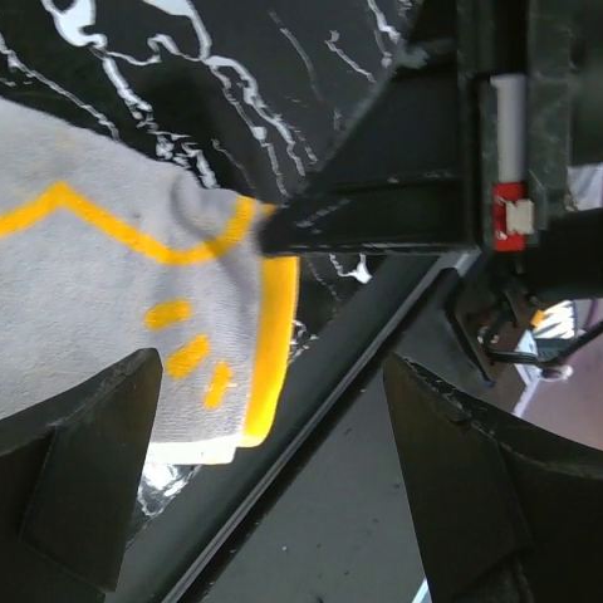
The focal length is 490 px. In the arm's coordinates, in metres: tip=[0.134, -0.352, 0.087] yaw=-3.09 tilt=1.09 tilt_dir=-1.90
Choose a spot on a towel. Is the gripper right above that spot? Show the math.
Towel: pixel (43, 251)
Where the gripper would land: (180, 364)
Error right in the picture ≈ -0.055 m
Error up in the picture ≈ 0.042 m
Picture right, in the arm's axes = (cos(yaw), sin(yaw)) = (cos(-3.09), sin(-3.09)) = (-0.999, -0.052)
Picture up, in the arm's axes = (-sin(yaw), cos(yaw)) = (0.052, -0.999)
Move = error right · picture right + error up · picture up = -0.055 · (-0.999, -0.052) + 0.042 · (0.052, -0.999) = (0.057, -0.039) m
Target = tip + move = (0.134, -0.352) + (0.057, -0.039) = (0.191, -0.391) m
Length of the move = √(0.057² + (-0.039)²) = 0.069 m
Lined up (within 0.02 m)? 0.069 ≥ 0.02, so no
